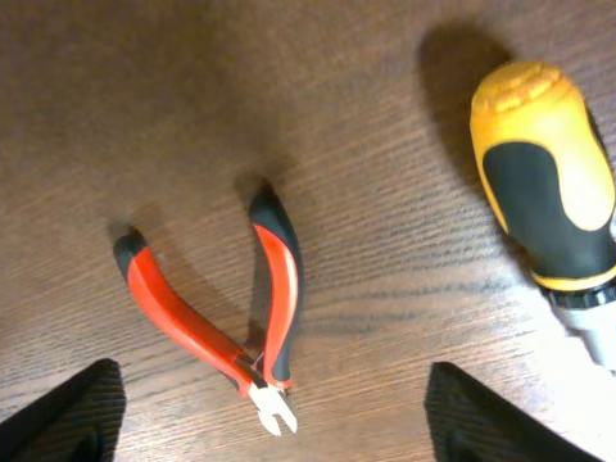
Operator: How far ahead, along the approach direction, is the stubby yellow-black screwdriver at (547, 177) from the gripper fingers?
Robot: 0.033 metres.
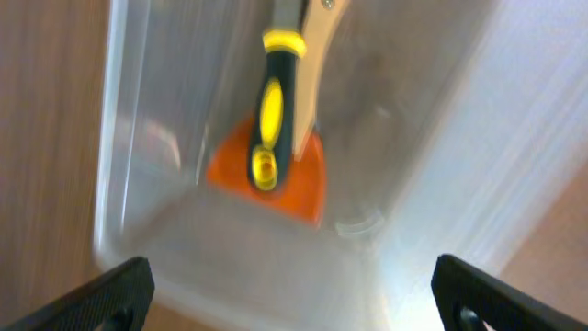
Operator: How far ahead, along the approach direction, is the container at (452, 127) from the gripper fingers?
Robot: 0.131 metres.
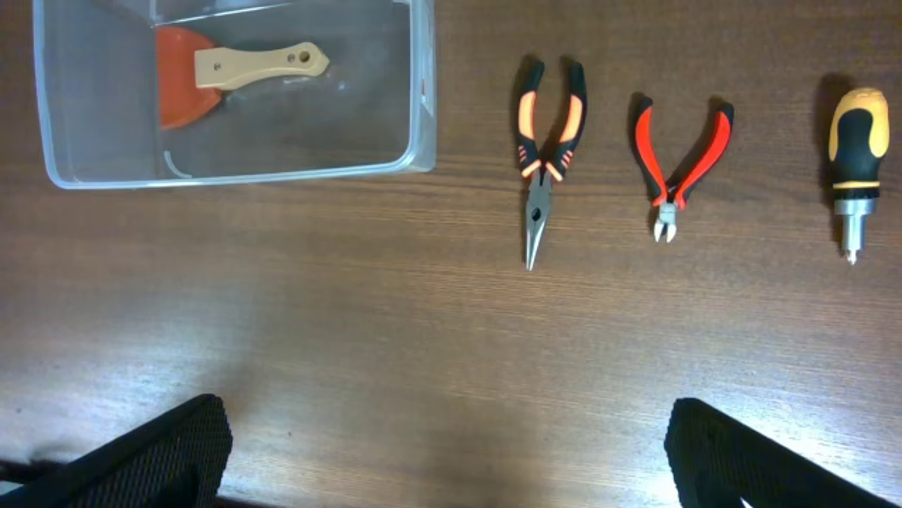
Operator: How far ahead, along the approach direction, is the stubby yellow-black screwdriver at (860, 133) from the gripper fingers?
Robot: 0.244 metres.
